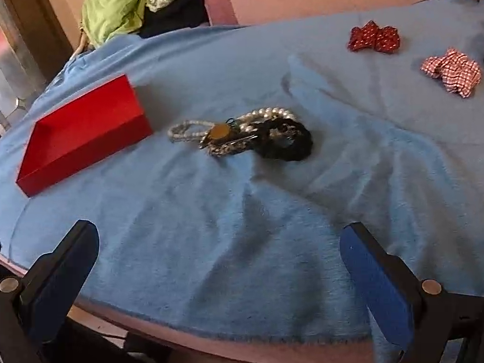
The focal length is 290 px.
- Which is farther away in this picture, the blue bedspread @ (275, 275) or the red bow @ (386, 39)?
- the red bow
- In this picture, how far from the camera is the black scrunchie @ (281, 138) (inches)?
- approximately 12.0 inches
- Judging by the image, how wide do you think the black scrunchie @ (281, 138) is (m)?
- approximately 0.062 meters
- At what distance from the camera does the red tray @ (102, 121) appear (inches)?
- approximately 20.5 inches
